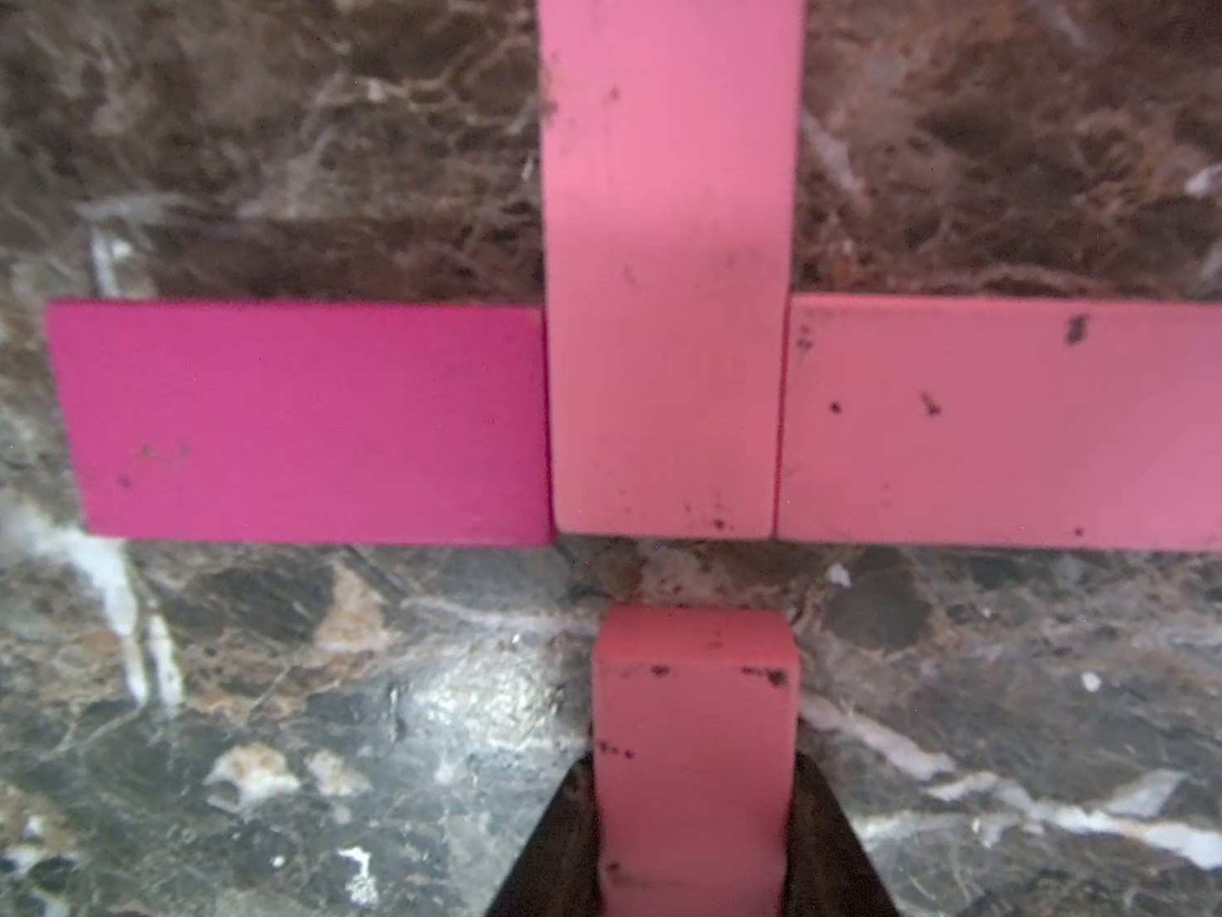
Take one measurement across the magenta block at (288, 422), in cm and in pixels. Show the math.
True size ≈ 6.0 cm
Edges: (64, 419), (547, 426)
Size in the image = √((547 − 64)² + (426 − 419)²) = 483 px
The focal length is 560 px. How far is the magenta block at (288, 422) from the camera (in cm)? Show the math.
Distance from the camera = focal length × true size ÷ size in the image = 560 × 6.0 ÷ 483 = 7.0 cm
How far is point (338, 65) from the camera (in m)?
0.07
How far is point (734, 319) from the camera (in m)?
0.07
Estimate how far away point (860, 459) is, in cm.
7.0
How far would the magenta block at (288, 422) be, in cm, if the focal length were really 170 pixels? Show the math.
Distance from the camera = focal length × true size ÷ size in the image = 170 × 6.0 ÷ 483 = 2.1 cm
